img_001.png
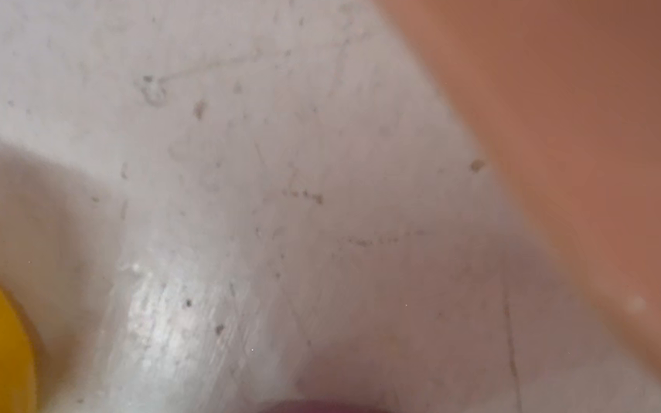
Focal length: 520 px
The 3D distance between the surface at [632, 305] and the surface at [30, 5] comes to 117 mm.
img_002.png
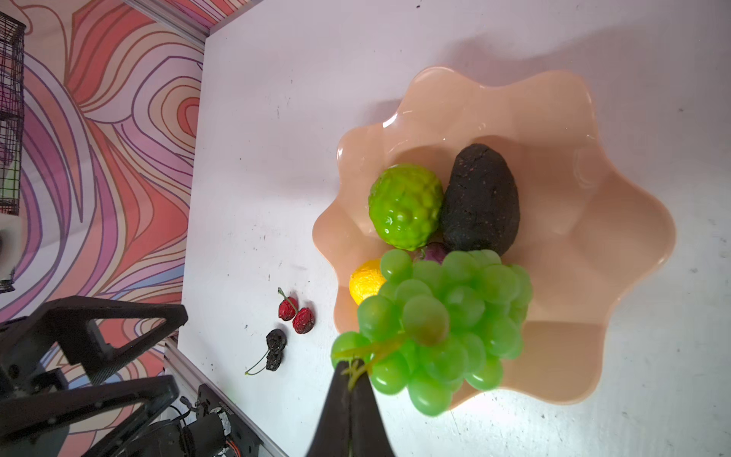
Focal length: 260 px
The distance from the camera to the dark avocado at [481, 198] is 191 mm.
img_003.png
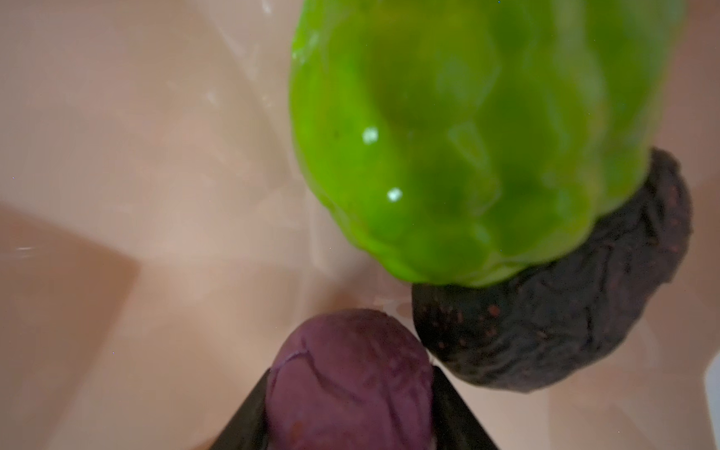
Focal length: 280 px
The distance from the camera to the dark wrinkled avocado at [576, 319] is 72 mm.
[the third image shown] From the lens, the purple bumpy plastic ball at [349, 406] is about 68 mm away.
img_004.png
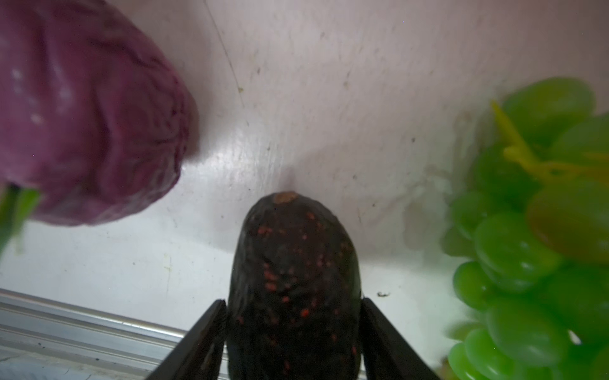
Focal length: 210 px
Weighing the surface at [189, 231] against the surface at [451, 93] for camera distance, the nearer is the surface at [451, 93].
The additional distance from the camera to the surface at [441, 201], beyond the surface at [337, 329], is 29 mm.
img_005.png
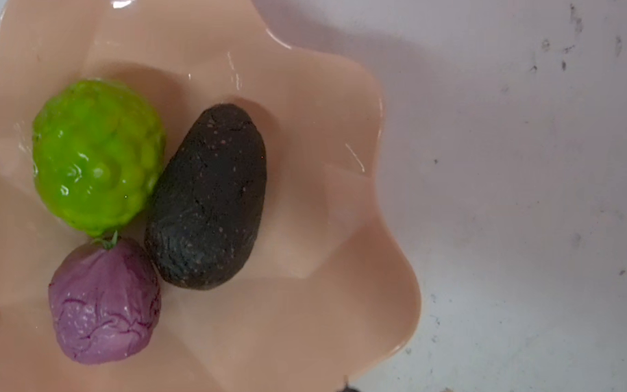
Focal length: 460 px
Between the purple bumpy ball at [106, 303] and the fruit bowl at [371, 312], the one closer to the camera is the purple bumpy ball.
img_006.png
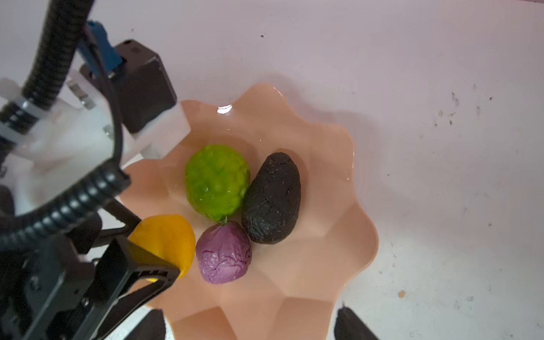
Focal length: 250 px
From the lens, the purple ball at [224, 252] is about 223 mm away.
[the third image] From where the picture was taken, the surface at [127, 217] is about 70 mm away.
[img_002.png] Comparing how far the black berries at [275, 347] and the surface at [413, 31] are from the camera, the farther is the black berries at [275, 347].
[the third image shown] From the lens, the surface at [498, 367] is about 78 mm away.
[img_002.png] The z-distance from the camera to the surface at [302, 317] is 353 mm.
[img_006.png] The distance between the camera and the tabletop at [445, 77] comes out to 331 mm.
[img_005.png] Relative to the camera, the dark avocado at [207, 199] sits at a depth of 213 mm.
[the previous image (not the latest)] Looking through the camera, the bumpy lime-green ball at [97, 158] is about 190 mm away.
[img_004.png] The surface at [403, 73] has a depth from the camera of 75 mm.
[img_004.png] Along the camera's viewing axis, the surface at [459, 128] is 81 mm out.
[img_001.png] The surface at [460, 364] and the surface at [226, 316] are 47 mm apart.
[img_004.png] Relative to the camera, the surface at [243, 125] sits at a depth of 87 mm.
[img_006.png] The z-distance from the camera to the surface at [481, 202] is 284 mm.
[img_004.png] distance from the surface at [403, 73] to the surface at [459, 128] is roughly 30 mm
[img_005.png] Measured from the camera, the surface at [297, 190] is 258 mm away.
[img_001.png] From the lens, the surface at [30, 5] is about 92 mm away.
